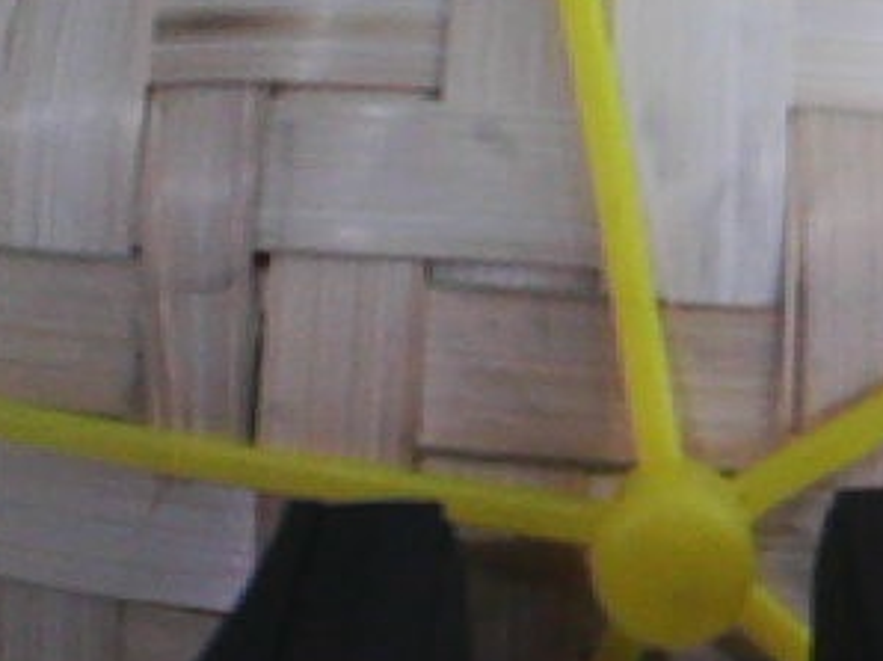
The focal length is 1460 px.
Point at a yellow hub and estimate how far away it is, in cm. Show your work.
Pixel: (674, 552)
Edges: (652, 471), (692, 644)
Span in the image = √((692 - 652)² + (644 - 471)²) = 178 px
True span ≈ 1.5 cm
Depth = focal length · true span / span in the image = 1460 · 1.5 / 178 = 12.3 cm
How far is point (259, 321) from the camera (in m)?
0.14
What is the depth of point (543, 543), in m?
0.14
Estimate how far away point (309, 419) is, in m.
0.14
